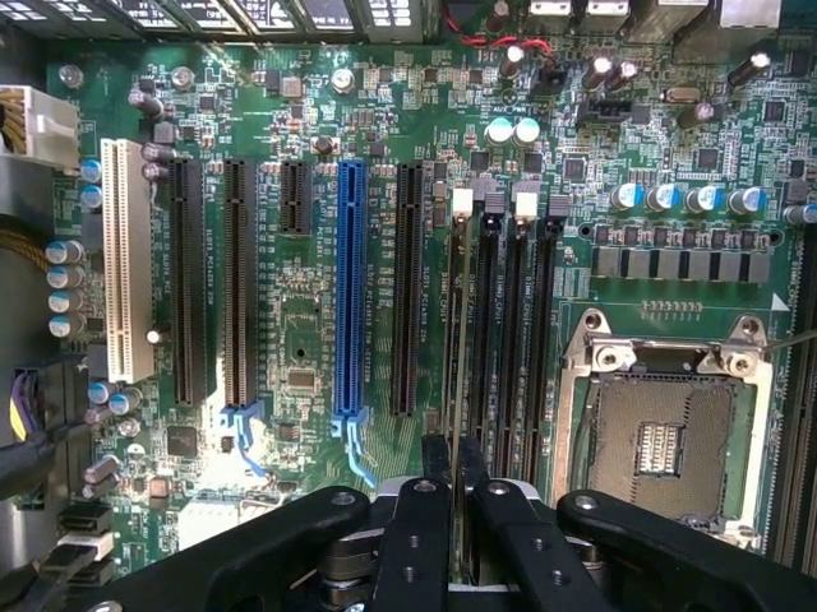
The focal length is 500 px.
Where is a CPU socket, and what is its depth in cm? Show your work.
Position in the image: (656, 434)
Endpoints: (559, 403), (766, 427)
Apparent size = √((766 - 559)² + (427 - 403)²) = 208 px
Actual size ≈ 7.7 cm
Distance = focal length × actual size / apparent size = 500 × 7.7 / 208 = 18.5 cm
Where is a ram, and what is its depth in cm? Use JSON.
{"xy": [456, 325], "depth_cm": 18.2}
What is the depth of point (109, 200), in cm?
17.0
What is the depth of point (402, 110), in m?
0.176
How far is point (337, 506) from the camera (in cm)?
10.1
